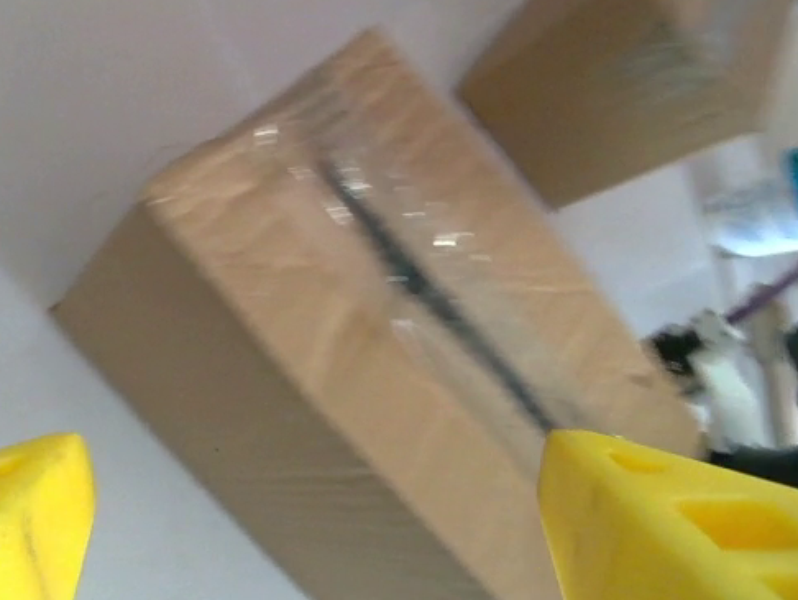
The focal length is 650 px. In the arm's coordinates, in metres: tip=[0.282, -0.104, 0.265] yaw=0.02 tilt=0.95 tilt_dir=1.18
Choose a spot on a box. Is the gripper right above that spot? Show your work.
Box: at (243, 308)
Going straight down, the gripper lands at: (49, 485)
Error right in the picture: about 0.026 m
Error up in the picture: about 0.048 m
Picture right, in the arm's axes = (cos(yaw), sin(yaw)) = (cos(0.02), sin(0.02)) = (1.000, 0.020)
Picture up, in the arm's axes = (-sin(yaw), cos(yaw)) = (-0.020, 1.000)
Move = error right * picture right + error up * picture up = 0.026 * (1.000, 0.020) + 0.048 * (-0.020, 1.000) = (0.025, 0.049) m
Target = tip + move = (0.282, -0.104) + (0.025, 0.049) = (0.307, -0.055) m
Length of the move = sqrt(0.025^2 + 0.049^2) = 0.055 m
Lined up (within 0.02 m)? 0.055 >= 0.02, so no
